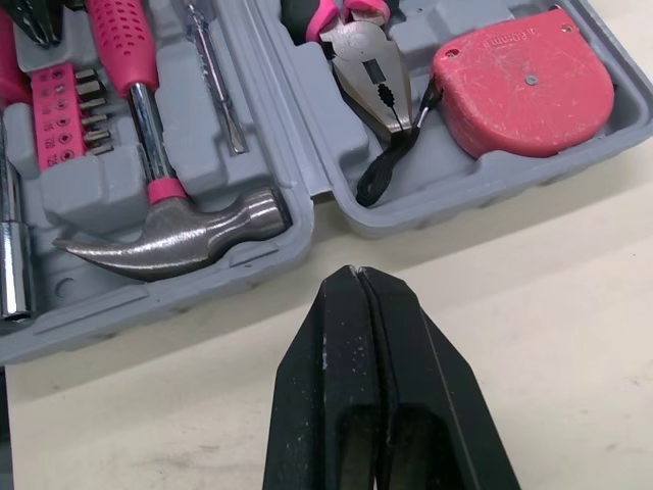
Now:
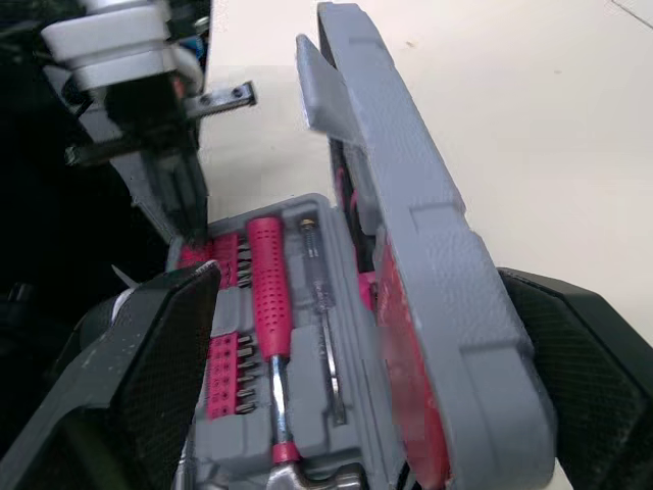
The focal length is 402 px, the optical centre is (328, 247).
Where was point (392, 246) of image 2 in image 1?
moved
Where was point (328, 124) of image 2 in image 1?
moved
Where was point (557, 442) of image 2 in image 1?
on the gripper
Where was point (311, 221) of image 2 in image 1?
out of view
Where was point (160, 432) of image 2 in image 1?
on the gripper
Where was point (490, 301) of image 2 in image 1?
out of view
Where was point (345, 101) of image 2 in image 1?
out of view
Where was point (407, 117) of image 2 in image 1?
out of view
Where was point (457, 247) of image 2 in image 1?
moved
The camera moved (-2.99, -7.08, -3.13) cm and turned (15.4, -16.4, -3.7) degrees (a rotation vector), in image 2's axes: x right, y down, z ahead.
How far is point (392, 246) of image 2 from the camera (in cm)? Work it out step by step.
In image 1: it moved, so can't triangulate
Depth ≈ 7.7 cm
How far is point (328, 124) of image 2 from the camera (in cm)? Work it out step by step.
In image 1: it moved, so can't triangulate
Depth ≈ 9.2 cm
